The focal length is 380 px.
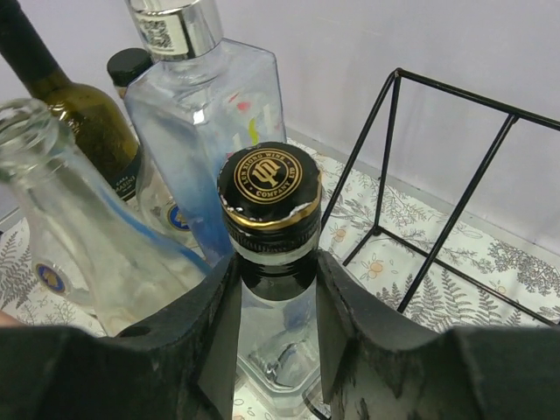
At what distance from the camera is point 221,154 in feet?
0.598

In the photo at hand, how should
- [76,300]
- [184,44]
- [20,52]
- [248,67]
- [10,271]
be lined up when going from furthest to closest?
[10,271] → [76,300] → [20,52] → [248,67] → [184,44]

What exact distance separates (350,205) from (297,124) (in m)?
0.162

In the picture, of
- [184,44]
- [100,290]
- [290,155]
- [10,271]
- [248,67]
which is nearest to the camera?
[290,155]

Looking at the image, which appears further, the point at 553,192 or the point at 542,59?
the point at 553,192

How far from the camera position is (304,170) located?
0.104 meters

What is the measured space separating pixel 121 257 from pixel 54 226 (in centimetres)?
3.9

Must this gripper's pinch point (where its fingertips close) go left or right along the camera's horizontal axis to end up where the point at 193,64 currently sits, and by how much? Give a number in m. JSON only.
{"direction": "left", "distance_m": 0.036}

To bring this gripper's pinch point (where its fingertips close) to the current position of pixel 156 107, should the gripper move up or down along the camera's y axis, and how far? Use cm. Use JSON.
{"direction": "up", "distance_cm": 6.7}

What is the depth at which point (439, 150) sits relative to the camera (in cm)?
42.0

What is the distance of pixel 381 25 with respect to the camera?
0.362 meters

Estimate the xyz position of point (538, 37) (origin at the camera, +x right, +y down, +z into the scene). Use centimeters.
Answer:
(19.4, -13.0, 28.3)

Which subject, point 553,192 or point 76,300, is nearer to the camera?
point 76,300

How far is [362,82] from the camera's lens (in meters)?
0.425

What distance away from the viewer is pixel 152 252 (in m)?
0.208

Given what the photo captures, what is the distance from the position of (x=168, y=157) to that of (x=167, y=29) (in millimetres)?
68

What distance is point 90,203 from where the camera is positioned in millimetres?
167

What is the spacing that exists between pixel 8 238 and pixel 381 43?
51.7 centimetres

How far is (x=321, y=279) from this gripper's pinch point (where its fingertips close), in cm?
3.4

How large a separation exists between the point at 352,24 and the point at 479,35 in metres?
0.124

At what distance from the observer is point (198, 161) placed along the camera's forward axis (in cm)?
18.8

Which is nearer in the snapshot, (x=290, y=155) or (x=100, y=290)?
(x=290, y=155)

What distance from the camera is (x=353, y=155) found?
11.95 inches

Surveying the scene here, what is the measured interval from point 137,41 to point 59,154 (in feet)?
1.876

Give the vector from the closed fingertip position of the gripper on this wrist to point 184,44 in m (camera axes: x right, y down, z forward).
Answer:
(-0.039, -0.088, 0.006)

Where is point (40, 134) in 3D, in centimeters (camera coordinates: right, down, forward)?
(-8.6, -2.7, 13.4)

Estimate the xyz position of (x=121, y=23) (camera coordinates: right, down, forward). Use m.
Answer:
(-0.250, -0.294, 0.594)
